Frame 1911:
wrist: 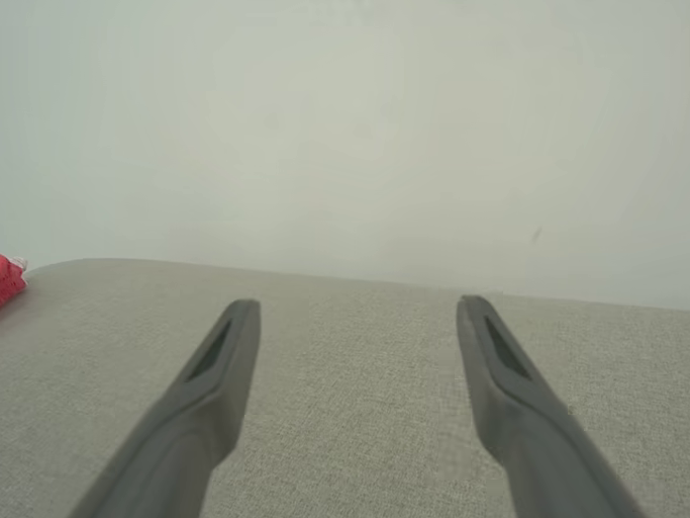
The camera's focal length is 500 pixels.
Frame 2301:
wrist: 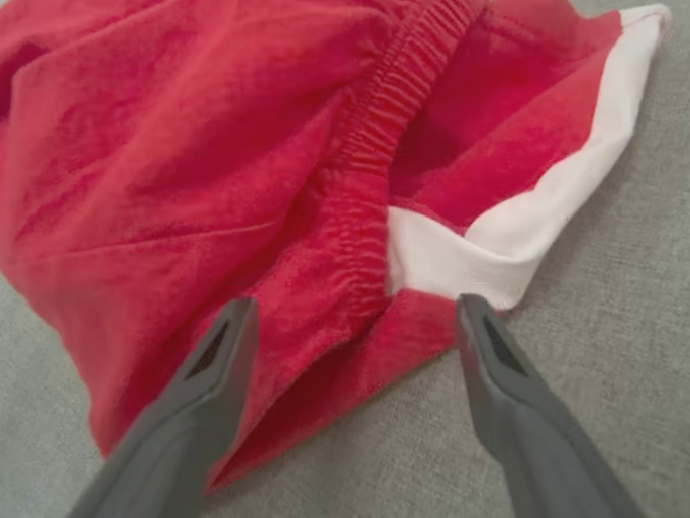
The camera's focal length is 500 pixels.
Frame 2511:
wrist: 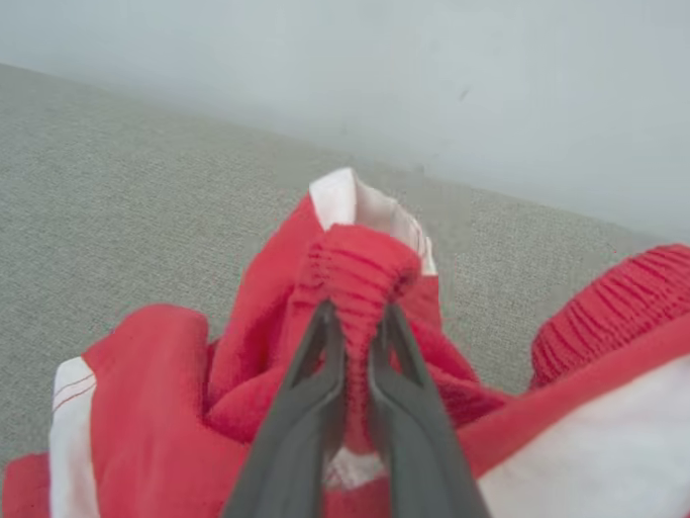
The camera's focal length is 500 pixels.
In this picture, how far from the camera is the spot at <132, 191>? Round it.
approx. 12 in
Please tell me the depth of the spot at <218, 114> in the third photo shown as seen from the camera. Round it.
approx. 23 in
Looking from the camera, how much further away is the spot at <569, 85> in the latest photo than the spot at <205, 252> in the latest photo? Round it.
approx. 5 in
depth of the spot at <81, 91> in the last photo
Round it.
approx. 17 in
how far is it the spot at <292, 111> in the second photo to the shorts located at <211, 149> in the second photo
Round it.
approx. 1 in
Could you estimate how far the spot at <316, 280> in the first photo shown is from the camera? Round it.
approx. 18 in
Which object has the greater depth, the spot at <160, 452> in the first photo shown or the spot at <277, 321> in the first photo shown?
the spot at <277, 321> in the first photo shown
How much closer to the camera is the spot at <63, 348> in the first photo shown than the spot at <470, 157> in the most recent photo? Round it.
4 in
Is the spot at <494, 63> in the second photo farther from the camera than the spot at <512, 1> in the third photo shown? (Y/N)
N
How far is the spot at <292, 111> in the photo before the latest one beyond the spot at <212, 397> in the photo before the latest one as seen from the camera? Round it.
approx. 2 in
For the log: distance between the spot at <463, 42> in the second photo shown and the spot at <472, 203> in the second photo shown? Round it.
approx. 2 in
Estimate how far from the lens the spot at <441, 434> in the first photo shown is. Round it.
approx. 9 in
